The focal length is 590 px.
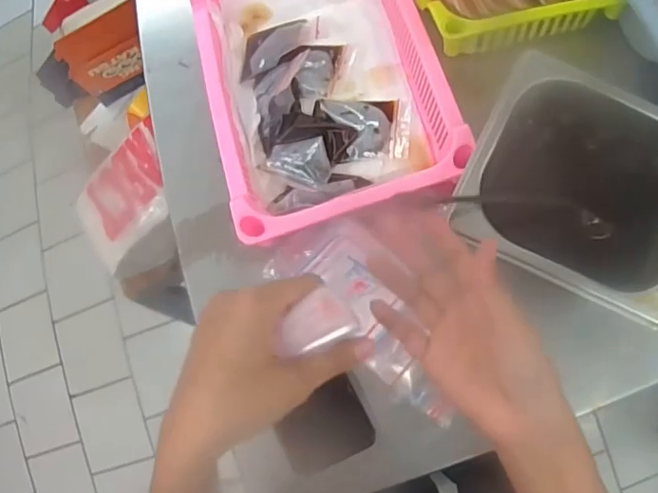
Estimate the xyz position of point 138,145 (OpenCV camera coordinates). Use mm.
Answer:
(-260, -138, 759)

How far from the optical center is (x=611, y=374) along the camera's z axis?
0.435 meters

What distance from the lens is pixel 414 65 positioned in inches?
20.19

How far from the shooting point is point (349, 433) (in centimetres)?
45.6

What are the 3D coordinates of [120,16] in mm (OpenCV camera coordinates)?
(-316, -338, 777)

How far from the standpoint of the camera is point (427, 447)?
45.0 cm

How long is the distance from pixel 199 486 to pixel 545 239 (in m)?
0.339

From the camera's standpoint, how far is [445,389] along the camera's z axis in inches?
13.15

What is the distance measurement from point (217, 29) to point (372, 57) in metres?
0.151

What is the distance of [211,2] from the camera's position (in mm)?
532

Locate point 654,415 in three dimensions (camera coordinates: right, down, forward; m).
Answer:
(0.716, 0.372, 1.113)

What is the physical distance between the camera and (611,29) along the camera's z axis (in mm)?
516

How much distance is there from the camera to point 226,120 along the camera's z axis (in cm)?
50.1

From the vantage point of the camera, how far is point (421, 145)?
1.624 ft
